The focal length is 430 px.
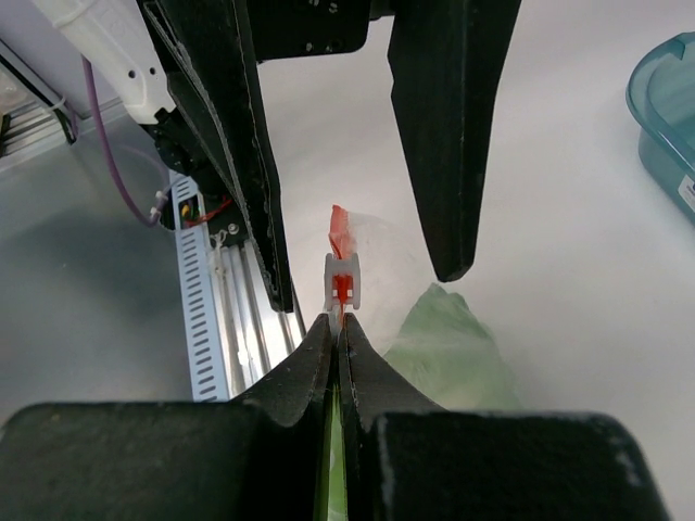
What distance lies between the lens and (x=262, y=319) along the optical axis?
458 mm

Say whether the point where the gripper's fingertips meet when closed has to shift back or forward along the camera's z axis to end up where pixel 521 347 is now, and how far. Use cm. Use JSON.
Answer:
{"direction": "forward", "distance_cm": 22.6}

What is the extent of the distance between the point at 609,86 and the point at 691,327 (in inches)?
11.43

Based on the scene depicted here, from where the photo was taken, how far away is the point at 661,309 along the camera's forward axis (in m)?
0.359

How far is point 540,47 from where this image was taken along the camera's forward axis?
53.8 cm

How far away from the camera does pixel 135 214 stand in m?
0.586

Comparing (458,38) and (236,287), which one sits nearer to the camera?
(458,38)

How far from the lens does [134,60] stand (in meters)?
0.393

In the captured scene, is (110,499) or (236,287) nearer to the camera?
(110,499)

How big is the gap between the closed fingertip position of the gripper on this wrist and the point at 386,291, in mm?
290

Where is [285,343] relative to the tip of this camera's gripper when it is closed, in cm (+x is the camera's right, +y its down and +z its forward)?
(-6.0, 6.1, 28.8)

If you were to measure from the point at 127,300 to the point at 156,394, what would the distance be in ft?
0.453

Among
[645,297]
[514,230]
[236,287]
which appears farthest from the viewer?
[236,287]

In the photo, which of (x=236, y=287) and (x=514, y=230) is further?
(x=236, y=287)

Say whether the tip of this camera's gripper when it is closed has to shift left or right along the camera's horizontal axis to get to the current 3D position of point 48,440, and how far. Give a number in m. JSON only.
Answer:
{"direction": "left", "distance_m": 0.019}

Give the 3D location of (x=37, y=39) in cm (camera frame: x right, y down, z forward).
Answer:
(-46.4, -33.7, 63.1)

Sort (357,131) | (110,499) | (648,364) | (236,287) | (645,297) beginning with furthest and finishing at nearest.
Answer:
(357,131), (236,287), (645,297), (648,364), (110,499)

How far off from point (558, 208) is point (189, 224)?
437mm

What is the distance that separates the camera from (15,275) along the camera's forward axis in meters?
0.600

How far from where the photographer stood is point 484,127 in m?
0.090

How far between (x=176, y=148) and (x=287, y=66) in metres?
0.290

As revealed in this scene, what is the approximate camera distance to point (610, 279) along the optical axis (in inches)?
15.03

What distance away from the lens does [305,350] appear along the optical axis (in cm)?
10.6

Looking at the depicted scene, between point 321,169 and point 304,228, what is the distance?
0.088m

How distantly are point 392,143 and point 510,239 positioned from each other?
0.193m

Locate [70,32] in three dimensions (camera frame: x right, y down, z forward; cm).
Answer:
(-24.2, -20.3, 36.7)

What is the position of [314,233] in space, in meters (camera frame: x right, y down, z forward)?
(-0.038, -0.035, 0.495)
